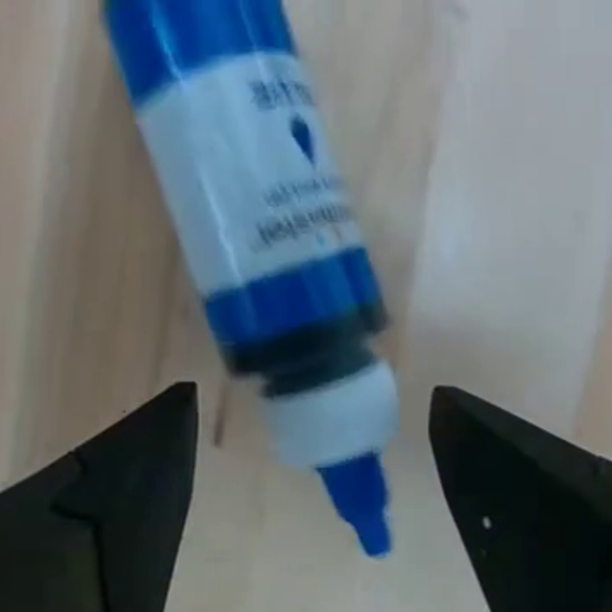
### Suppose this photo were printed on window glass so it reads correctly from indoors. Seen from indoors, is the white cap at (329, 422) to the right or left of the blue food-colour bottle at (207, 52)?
right

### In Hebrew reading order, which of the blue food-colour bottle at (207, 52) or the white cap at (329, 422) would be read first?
the white cap

